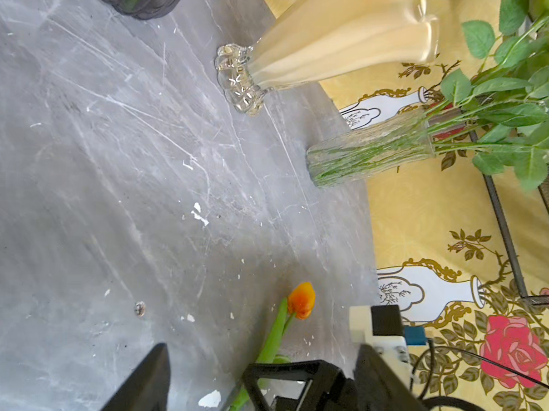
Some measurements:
left or right the orange rose stem at (272,345)	right
gripper advance to level with the orange rose stem at (272,345)	0.154 m
